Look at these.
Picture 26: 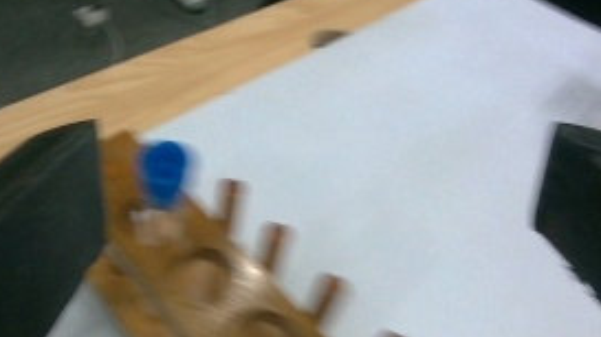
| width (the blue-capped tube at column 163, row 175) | 1.3 cm. |
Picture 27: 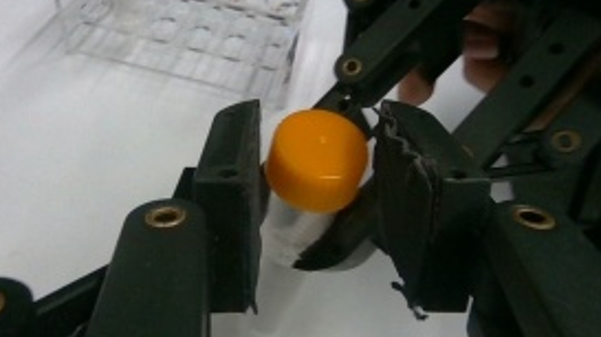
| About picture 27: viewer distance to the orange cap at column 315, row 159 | 9.6 cm. |
